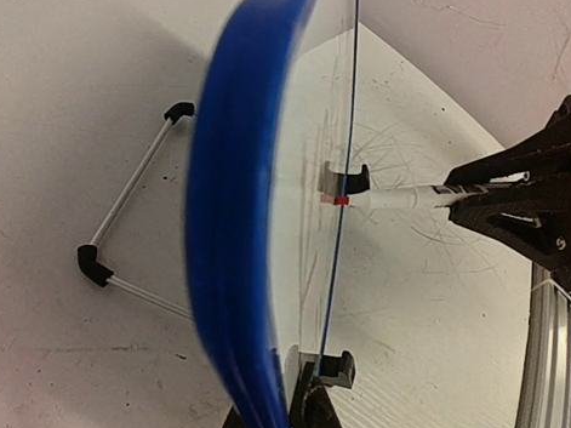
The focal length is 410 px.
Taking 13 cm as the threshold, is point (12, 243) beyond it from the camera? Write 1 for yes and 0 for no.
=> 1
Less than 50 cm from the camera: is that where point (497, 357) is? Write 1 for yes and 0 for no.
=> 1
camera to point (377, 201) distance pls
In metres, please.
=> About 0.179 m.
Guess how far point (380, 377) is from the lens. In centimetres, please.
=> Approximately 26.4 cm.
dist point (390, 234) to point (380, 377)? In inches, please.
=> Around 5.2 in.
